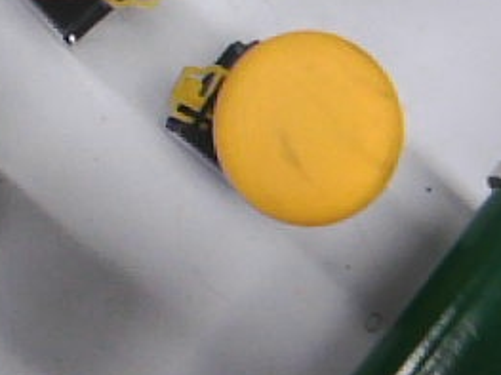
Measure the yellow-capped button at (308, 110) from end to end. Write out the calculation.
Actual size ≈ 3.8 cm
Endpoints: (308, 33), (308, 223)
Size in pixels = 223 − 33 = 190 px
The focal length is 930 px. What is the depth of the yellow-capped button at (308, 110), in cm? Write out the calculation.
Distance = focal length × actual size ÷ size in pixels = 930 × 3.8 ÷ 190 = 18.6 cm
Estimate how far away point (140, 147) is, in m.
0.248
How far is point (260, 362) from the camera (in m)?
0.262
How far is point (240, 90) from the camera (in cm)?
18.2
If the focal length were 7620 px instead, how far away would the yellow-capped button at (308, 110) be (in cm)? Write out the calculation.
Distance = focal length × actual size ÷ size in pixels = 7620 × 3.8 ÷ 190 = 152.4 cm
